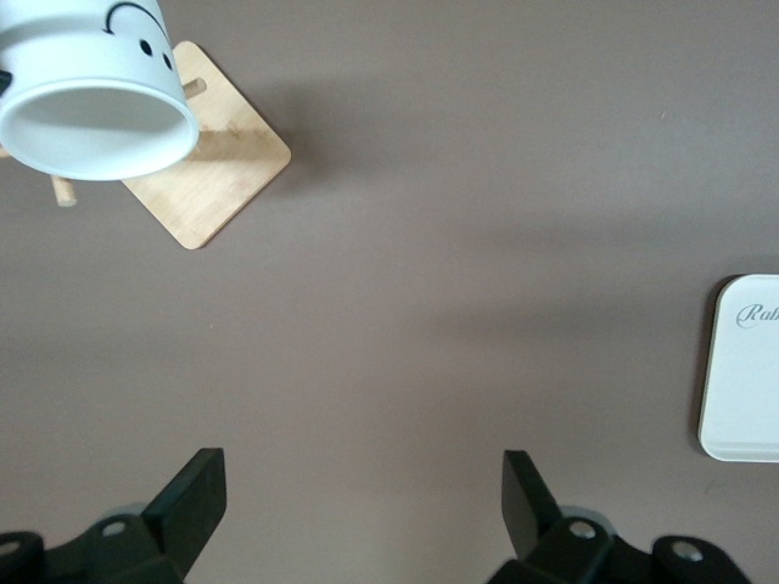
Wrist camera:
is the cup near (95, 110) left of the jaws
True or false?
true

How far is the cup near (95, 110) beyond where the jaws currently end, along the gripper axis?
115 mm

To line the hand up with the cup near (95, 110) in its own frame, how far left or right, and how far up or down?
159 mm left / 159 mm up

